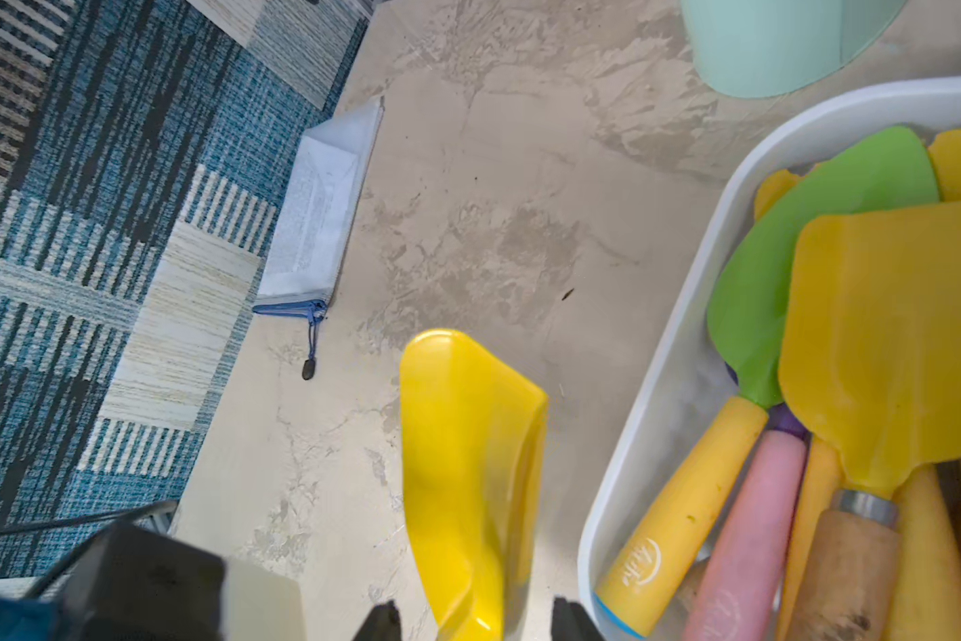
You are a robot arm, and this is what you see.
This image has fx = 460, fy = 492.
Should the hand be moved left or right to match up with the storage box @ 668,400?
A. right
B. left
A.
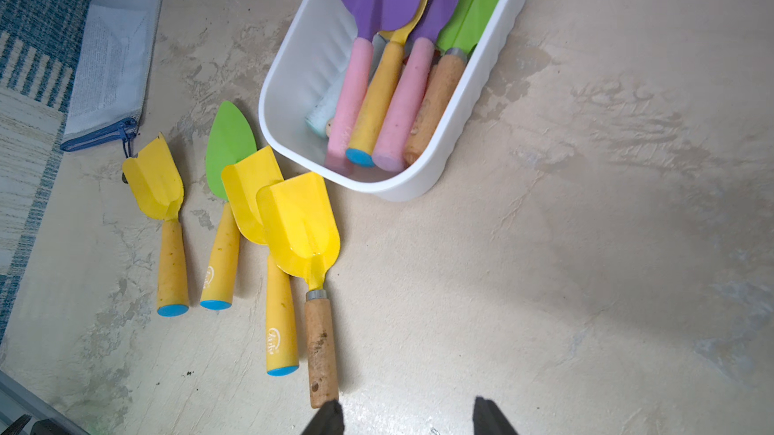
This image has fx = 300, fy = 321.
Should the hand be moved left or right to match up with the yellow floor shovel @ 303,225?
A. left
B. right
A.
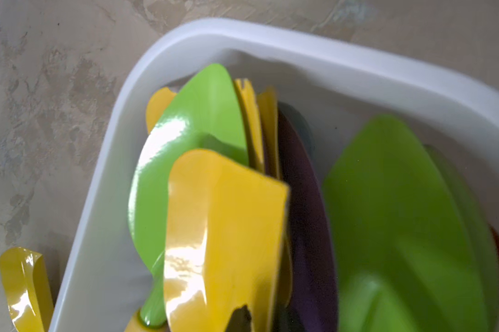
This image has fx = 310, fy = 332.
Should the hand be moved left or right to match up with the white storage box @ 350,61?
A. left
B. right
B.
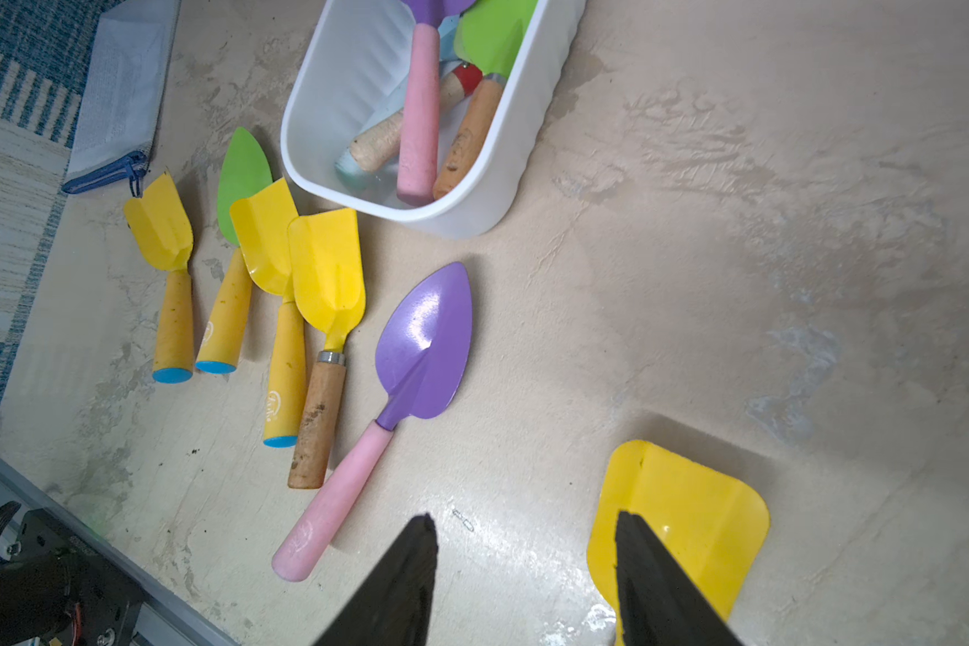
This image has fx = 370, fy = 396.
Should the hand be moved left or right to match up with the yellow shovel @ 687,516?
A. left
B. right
B.
